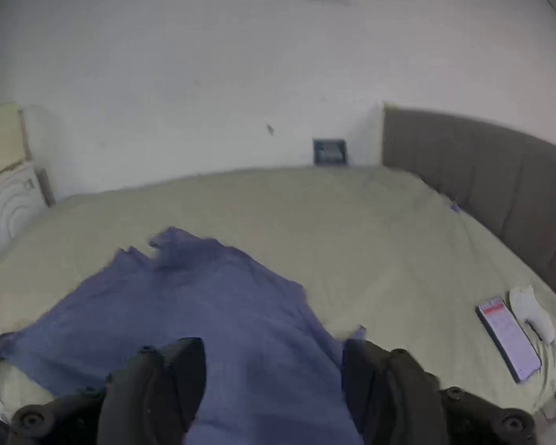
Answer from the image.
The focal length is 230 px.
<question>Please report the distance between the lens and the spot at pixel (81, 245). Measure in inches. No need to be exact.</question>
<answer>approximately 20 in</answer>
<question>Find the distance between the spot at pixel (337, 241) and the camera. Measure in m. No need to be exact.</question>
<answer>approximately 0.46 m</answer>
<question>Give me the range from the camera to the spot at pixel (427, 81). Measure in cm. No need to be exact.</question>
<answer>approximately 95 cm</answer>
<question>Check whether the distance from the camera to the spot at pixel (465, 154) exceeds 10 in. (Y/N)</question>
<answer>Y</answer>
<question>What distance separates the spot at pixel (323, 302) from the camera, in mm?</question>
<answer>approximately 328 mm</answer>
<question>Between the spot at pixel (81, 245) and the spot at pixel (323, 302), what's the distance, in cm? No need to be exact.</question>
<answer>approximately 68 cm</answer>
